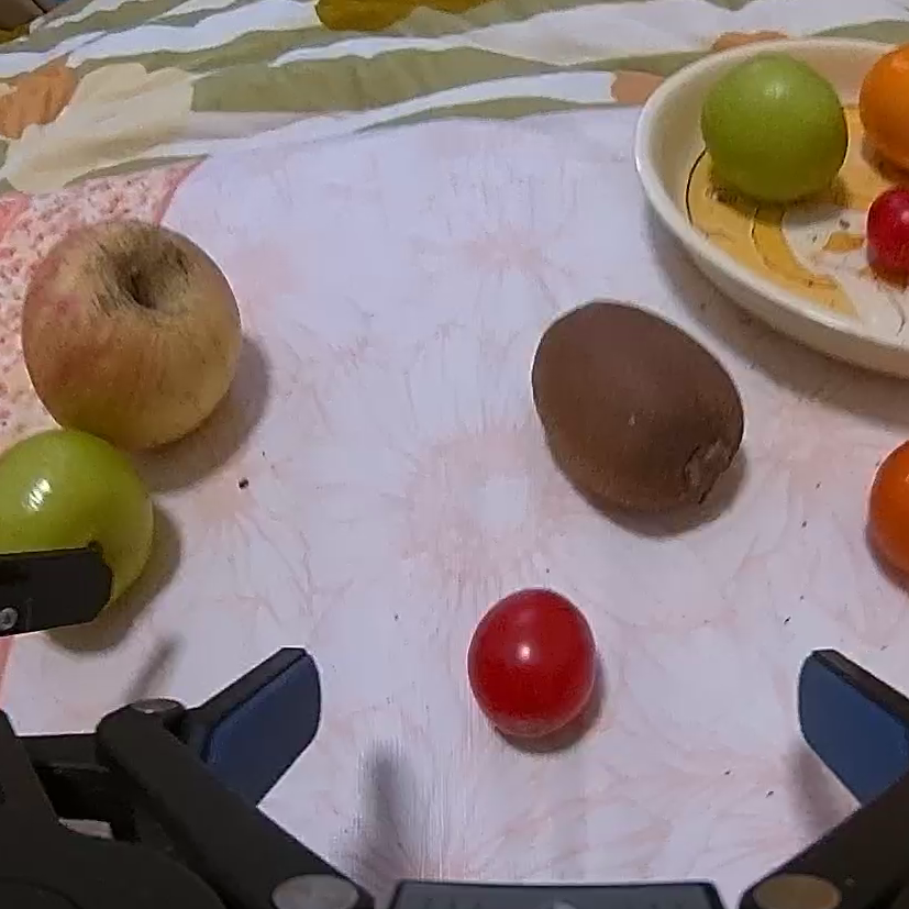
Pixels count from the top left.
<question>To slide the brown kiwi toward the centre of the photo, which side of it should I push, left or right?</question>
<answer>right</answer>
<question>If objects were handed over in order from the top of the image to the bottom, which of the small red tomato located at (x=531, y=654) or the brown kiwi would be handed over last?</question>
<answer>the small red tomato</answer>
